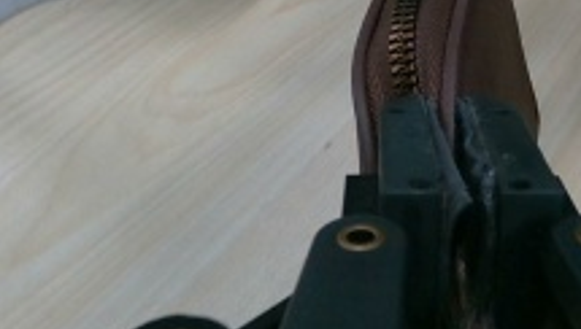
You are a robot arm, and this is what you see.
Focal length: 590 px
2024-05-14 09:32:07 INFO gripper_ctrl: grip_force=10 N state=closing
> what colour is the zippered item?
It's brown.
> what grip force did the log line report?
The log reported a grip force of 10 N.
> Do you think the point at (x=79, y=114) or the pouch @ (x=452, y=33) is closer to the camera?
pouch @ (x=452, y=33)
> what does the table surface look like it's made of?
It looks like pale wood or a wood-effect laminate.
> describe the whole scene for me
A dark gripper comes in from the bottom right, with its jaws at the near end of a brown zippered case or pouch. The case is on a light wood-grain surface, and the rest of that surface is mostly clear.
